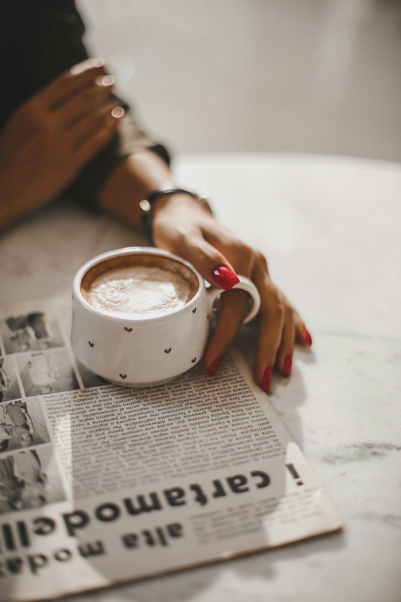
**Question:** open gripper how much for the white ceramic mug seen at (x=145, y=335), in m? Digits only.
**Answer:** 0.094

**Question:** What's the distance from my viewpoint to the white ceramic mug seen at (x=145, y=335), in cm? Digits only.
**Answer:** 52.3

